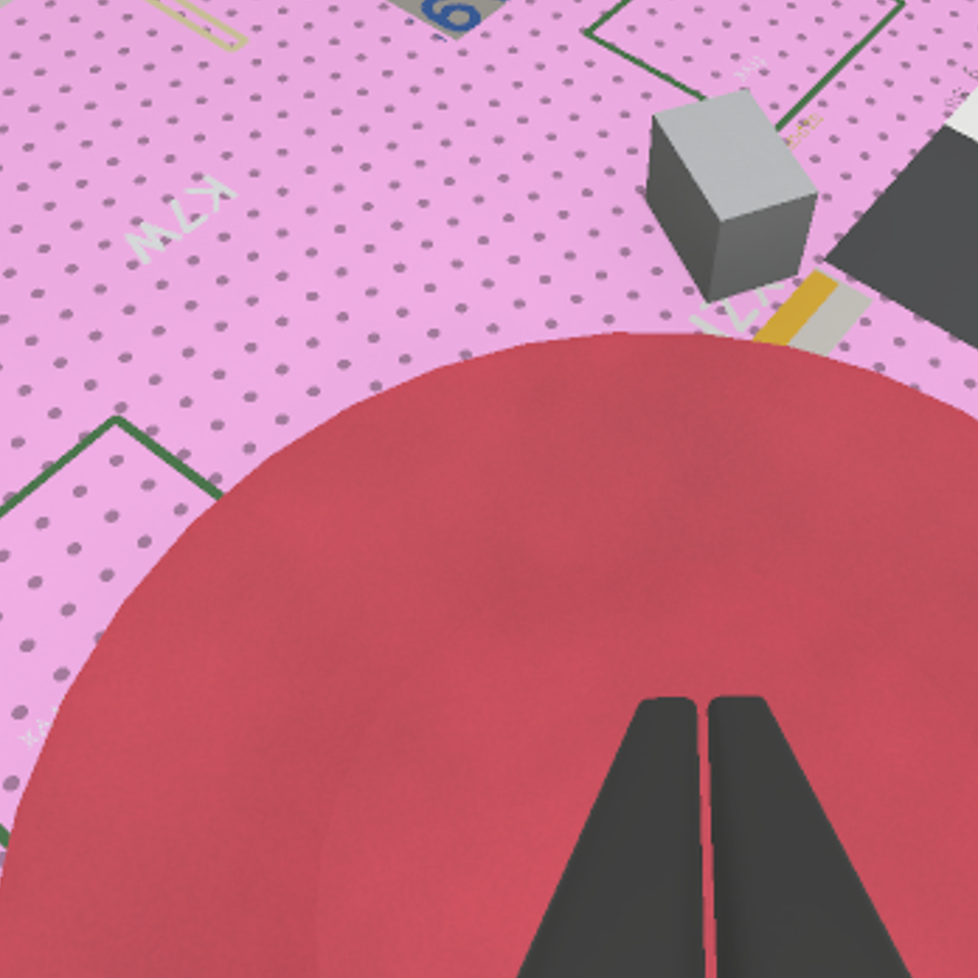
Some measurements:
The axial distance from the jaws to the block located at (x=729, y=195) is 14.0 centimetres.
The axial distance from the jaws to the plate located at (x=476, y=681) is 7.6 centimetres.
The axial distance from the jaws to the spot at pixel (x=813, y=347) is 14.2 centimetres.
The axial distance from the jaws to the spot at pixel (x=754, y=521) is 10.0 centimetres.
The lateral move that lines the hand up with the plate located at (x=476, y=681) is 3.5 centimetres to the left.
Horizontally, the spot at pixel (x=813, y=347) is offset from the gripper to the right.
